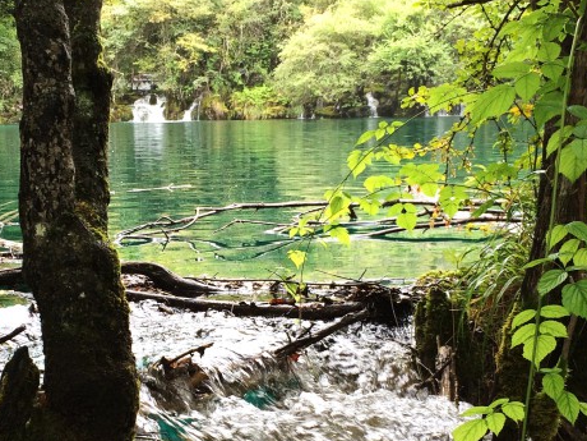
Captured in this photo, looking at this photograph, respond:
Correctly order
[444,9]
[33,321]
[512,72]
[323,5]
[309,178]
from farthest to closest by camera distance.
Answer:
[323,5] > [309,178] > [33,321] > [444,9] > [512,72]

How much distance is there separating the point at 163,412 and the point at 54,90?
2220mm

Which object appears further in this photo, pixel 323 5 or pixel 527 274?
pixel 323 5

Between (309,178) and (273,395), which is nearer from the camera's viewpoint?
(273,395)

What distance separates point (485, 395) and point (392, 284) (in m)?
2.64

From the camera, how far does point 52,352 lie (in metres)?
2.62

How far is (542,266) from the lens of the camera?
8.00ft

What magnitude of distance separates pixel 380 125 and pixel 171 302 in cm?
358

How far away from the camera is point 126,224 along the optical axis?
35.2ft

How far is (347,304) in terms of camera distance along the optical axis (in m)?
5.71

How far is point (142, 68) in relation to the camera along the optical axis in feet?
144

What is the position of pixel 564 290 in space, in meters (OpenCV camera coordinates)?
(0.53, 0.15, 1.47)

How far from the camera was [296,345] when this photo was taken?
16.7 ft

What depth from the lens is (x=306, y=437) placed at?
415 centimetres

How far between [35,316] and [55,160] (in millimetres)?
3568

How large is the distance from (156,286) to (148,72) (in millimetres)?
39538

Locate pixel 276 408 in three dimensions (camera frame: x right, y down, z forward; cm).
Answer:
(-12, 125, 450)

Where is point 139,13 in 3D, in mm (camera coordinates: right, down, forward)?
(-9461, -12428, 42510)

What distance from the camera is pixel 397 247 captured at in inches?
403

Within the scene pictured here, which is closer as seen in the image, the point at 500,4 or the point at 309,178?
the point at 500,4

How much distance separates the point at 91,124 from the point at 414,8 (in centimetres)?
245

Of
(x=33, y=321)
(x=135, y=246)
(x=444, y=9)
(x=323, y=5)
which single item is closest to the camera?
(x=444, y=9)

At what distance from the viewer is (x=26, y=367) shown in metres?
2.69
